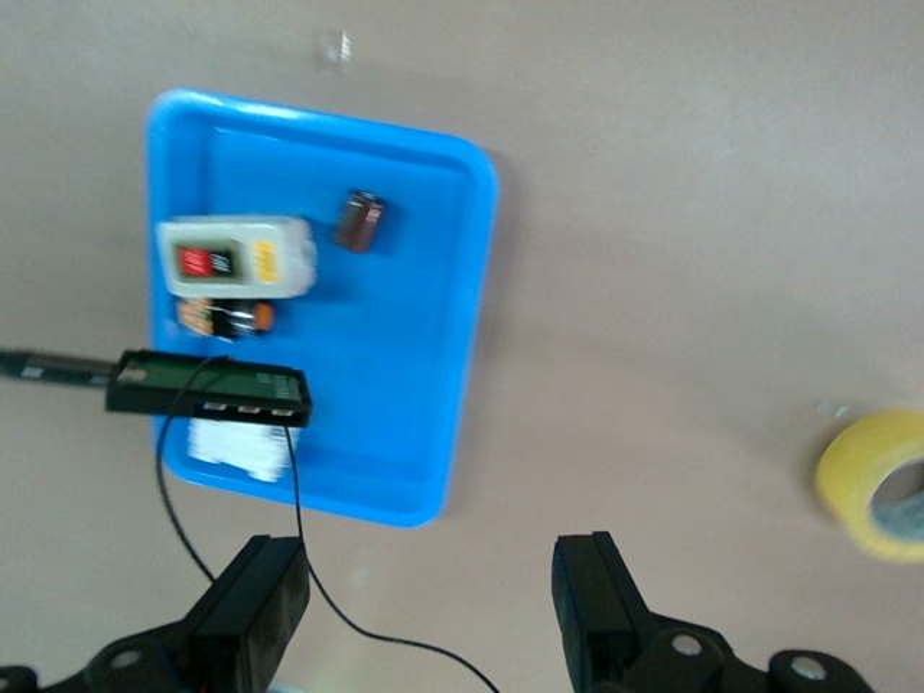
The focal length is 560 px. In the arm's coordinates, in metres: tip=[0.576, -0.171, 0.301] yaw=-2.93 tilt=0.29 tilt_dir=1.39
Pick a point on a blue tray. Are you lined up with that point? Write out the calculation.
Blue tray: pixel (467, 329)
Where the gripper would land: (496, 296)
Error right in the image ≈ -0.020 m
Error up in the image ≈ -0.019 m
Image right, in the arm's axes = (cos(yaw), sin(yaw)) = (cos(-2.93), sin(-2.93)) = (-0.978, -0.210)
Image up, in the arm's axes = (-sin(yaw), cos(yaw)) = (0.210, -0.978)
Move = error right × image right + error up × image up = -0.020 × (-0.978, -0.210) + (-0.019) × (0.210, -0.978) = (0.016, 0.023) m
New position = tip + move = (0.576, -0.171) + (0.016, 0.023) = (0.592, -0.148) m
Distance to move = √(0.016² + 0.023²) = 0.028 m
Lined up (within 0.02 m)? 0.028 ≥ 0.02, so no
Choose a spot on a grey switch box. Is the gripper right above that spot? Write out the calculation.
Grey switch box: pixel (236, 257)
Where the gripper would land: (496, 296)
Error right in the image ≈ -0.188 m
Error up in the image ≈ 0.041 m
Image right, in the arm's axes = (cos(yaw), sin(yaw)) = (cos(-2.93), sin(-2.93)) = (-0.978, -0.210)
Image up, in the arm's axes = (-sin(yaw), cos(yaw)) = (0.210, -0.978)
Move = error right × image right + error up × image up = -0.188 × (-0.978, -0.210) + 0.041 × (0.210, -0.978) = (0.192, -0.001) m
New position = tip + move = (0.576, -0.171) + (0.192, -0.001) = (0.768, -0.172) m
Distance to move = √(0.192² + (-0.001)²) = 0.192 m
Lined up (within 0.02 m)? 0.192 ≥ 0.02, so no
